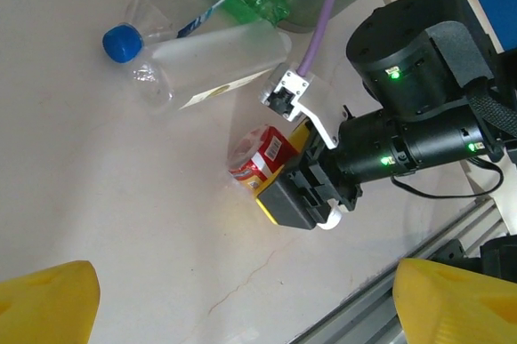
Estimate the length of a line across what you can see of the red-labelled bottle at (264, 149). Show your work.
True span ~ 6.7 cm
Edges: (233, 177), (282, 134)
Apparent span = sqrt((282 - 233)**2 + (177 - 134)**2) = 65 px
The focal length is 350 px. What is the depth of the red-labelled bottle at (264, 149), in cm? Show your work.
Depth = focal length * true span / apparent span = 350 * 6.7 / 65 = 36.1 cm
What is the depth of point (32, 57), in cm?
29.6
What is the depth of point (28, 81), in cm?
28.7
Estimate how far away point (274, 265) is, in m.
0.36
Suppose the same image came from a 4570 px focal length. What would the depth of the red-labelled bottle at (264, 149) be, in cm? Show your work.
Depth = focal length * true span / apparent span = 4570 * 6.7 / 65 = 471.1 cm
